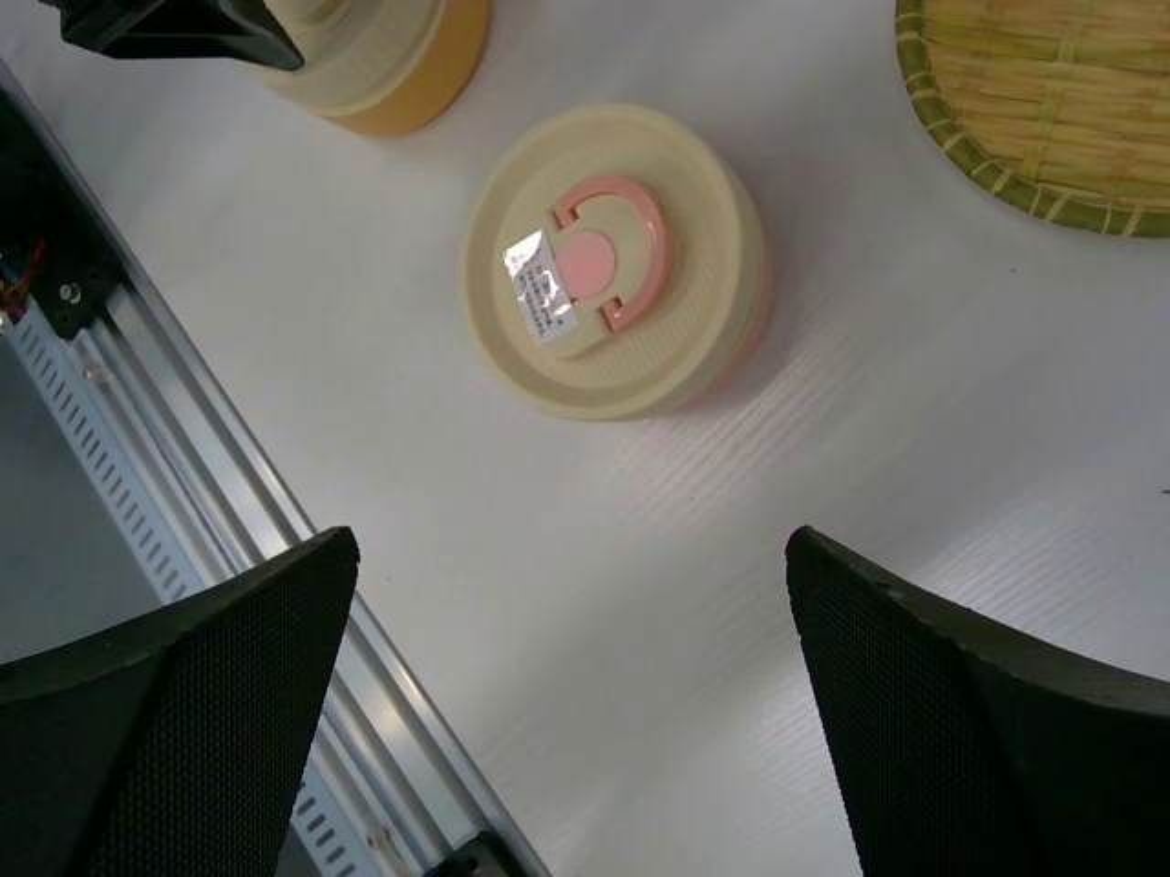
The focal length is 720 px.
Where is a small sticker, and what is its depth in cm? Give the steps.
Pixel: (531, 264)
Edge pixels: (522, 241), (557, 337)
Size in the image = sqrt((557 - 522)**2 + (337 - 241)**2) = 102 px
Real size ~ 4.0 cm
Distance from the camera = focal length * real size / size in the image = 720 * 4.0 / 102 = 28.2 cm
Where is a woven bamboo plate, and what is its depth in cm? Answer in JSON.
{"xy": [1042, 95], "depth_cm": 25.0}
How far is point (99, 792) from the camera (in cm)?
7.2
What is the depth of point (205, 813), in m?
0.092
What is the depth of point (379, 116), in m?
0.338
